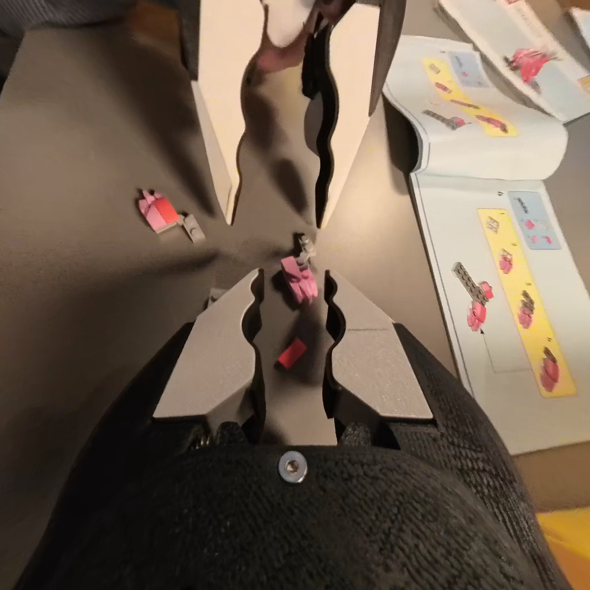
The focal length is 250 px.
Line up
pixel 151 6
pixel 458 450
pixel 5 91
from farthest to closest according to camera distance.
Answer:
pixel 151 6 → pixel 5 91 → pixel 458 450

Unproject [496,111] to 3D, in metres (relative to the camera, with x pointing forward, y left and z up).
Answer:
(0.211, -0.171, 0.157)

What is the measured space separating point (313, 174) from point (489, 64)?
26.4 centimetres

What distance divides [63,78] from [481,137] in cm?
30.9

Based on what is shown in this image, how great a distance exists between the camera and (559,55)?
29.2 centimetres

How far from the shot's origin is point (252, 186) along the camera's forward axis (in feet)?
0.572

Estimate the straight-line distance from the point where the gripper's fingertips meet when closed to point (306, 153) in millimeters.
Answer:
103

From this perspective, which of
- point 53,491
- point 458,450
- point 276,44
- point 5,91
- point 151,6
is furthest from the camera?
point 151,6

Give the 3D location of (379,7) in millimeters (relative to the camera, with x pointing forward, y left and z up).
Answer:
(113, -38, 131)

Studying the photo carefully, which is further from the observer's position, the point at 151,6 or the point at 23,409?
the point at 151,6

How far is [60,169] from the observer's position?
0.512 feet

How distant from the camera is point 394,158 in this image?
0.203 meters

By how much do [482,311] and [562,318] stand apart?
0.211ft

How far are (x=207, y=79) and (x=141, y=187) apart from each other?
0.282 feet

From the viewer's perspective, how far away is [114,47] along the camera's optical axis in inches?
7.57

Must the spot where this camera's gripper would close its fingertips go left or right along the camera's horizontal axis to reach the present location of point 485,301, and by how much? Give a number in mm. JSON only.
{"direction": "right", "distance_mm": 134}

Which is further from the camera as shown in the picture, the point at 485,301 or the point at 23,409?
the point at 485,301

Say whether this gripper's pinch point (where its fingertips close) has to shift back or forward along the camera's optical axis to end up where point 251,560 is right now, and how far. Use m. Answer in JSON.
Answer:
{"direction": "back", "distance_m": 0.114}

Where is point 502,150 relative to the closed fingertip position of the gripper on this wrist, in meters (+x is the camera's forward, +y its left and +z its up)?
(0.039, -0.162, 0.099)

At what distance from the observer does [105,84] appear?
181mm

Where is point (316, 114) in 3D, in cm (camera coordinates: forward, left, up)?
(15.4, -1.3, 11.2)

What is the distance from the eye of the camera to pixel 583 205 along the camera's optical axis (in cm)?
22.0

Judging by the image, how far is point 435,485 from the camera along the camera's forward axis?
0.047 metres

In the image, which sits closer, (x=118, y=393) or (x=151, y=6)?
(x=118, y=393)

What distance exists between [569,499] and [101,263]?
30.1cm

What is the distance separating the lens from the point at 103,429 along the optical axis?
0.061 m

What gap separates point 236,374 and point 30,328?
131 mm
